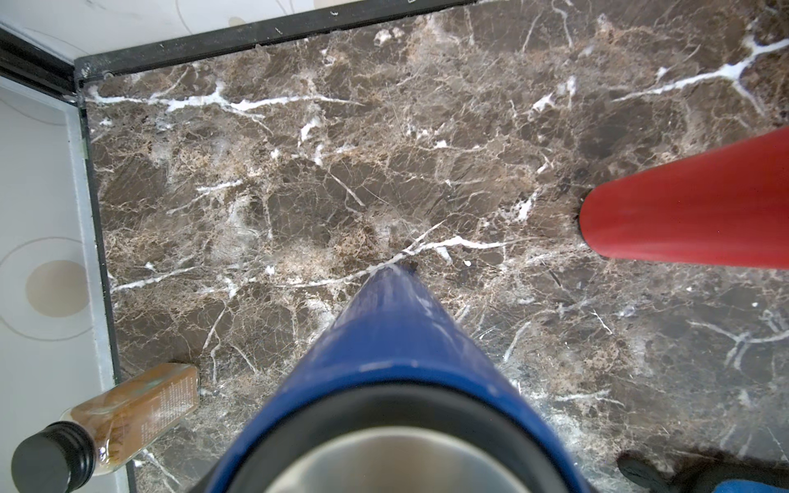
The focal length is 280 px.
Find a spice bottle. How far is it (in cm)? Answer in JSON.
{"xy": [100, 434], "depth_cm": 18.9}
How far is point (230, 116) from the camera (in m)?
0.27
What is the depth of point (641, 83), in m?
0.24
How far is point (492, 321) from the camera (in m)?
0.26
